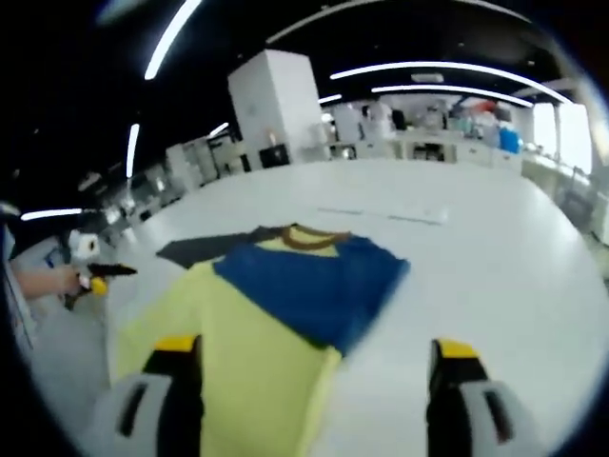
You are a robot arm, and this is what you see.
Prompt: i need the depth for the surface at x=154, y=258
Spell it out.
Response: forty-eight centimetres

Prompt: Compared to the surface at x=358, y=179, how much farther from the lens is the surface at x=308, y=139? Spell it out.
Response: two hundred fifteen centimetres

Prompt: which of the surface at x=300, y=126 and the surface at x=152, y=228 does the camera see from farther away
Response: the surface at x=300, y=126

